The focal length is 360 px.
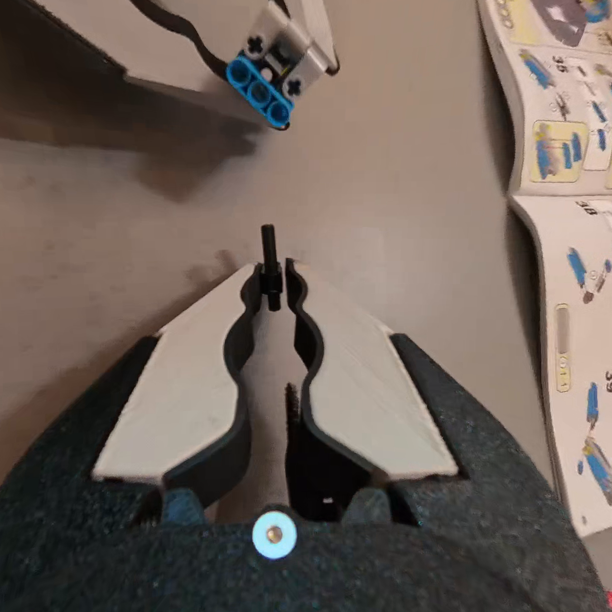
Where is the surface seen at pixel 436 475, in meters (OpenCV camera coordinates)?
(0.022, 0.029, 0.066)

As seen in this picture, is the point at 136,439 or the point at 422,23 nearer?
the point at 136,439

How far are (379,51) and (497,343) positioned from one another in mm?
168

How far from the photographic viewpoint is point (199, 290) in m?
0.15

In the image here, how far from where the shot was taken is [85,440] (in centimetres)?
6.6

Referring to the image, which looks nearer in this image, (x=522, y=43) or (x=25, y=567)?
(x=25, y=567)

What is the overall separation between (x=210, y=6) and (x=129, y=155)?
0.09m

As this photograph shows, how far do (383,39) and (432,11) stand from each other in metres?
0.04

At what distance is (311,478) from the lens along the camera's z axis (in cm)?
7.7

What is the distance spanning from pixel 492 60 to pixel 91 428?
10.72 inches

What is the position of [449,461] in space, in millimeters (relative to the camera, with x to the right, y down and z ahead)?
(25, 28, 68)

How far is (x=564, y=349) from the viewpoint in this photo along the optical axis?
0.21m

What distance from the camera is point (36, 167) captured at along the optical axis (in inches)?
5.44

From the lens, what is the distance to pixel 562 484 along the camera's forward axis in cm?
20.4

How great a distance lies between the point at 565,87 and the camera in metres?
0.22

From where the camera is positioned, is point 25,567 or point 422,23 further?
point 422,23

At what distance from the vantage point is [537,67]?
0.21 metres

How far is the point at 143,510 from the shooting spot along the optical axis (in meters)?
0.06

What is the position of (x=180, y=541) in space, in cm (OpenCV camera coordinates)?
(-1.8, 3.3, 5.0)

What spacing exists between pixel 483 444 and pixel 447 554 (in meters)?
0.03

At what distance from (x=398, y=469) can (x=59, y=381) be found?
0.13 meters
